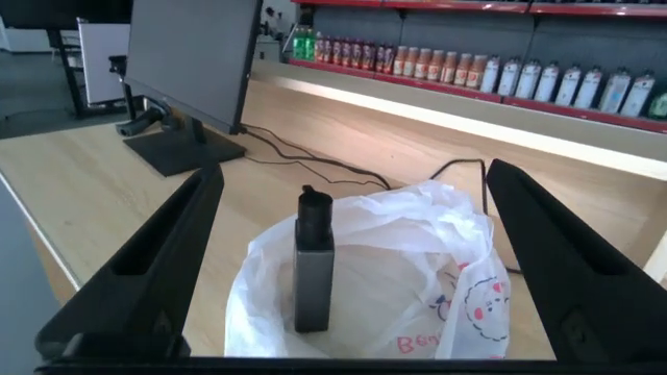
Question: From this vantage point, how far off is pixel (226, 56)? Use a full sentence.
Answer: Relative to the camera, pixel (226, 56) sits at a depth of 52.5 centimeters.

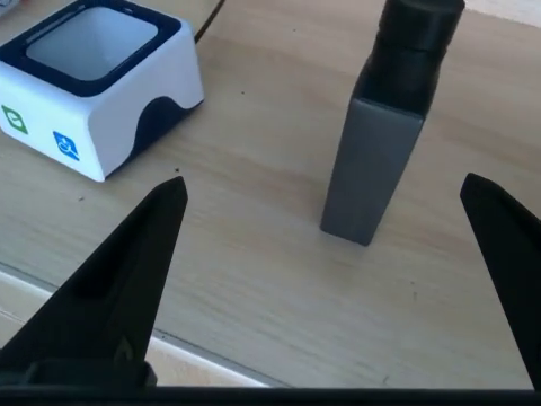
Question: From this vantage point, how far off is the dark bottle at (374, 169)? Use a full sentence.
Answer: Relative to the camera, the dark bottle at (374, 169) sits at a depth of 16.6 centimeters.

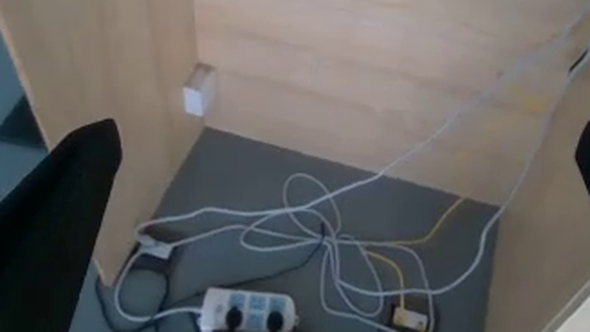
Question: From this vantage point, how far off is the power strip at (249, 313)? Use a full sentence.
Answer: Relative to the camera, the power strip at (249, 313) sits at a depth of 111.6 centimeters.

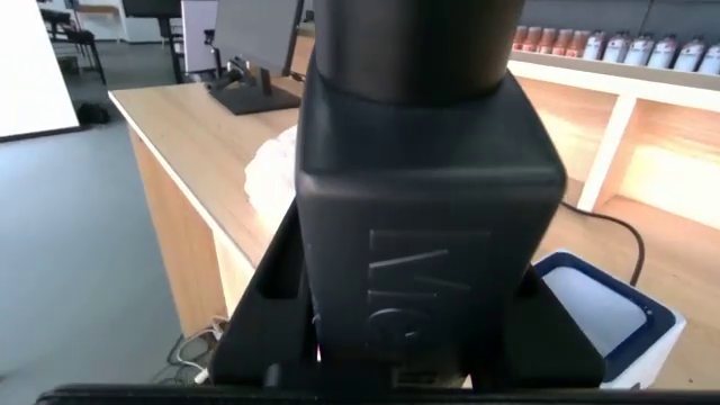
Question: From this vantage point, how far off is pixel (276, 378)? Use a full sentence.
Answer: Relative to the camera, pixel (276, 378) sits at a depth of 6.4 centimeters.

